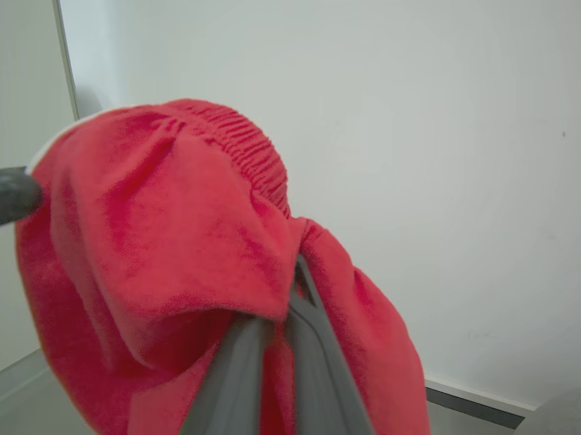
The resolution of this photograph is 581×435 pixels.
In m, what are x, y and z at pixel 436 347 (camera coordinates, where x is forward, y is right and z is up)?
(0.623, 0.319, -0.284)

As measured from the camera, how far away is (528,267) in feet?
1.67

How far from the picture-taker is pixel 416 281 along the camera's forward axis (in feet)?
1.98

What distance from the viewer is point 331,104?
0.59 meters

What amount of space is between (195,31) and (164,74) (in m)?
0.14

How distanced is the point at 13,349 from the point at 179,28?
0.84 meters

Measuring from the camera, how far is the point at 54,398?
0.69m

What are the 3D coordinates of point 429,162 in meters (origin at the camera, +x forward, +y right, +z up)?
(0.538, 0.247, 0.099)

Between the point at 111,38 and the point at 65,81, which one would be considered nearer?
the point at 65,81

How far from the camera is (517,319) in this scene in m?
0.54

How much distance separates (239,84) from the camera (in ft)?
2.19

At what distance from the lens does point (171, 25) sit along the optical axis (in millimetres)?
704

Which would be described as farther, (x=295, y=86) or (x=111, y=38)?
(x=111, y=38)

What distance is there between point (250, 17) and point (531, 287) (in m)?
0.74

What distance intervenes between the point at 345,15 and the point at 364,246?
1.428 feet

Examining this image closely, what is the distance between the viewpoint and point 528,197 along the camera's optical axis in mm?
483

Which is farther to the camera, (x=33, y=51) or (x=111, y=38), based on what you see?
(x=111, y=38)

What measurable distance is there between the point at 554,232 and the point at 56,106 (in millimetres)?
998

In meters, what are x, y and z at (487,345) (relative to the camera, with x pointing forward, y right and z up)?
(0.573, 0.398, -0.260)

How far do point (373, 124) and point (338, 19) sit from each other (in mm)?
192

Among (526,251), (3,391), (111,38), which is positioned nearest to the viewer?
(526,251)

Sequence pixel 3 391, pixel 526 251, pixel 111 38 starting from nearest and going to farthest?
pixel 526 251 → pixel 3 391 → pixel 111 38

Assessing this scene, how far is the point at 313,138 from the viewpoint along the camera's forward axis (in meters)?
0.62
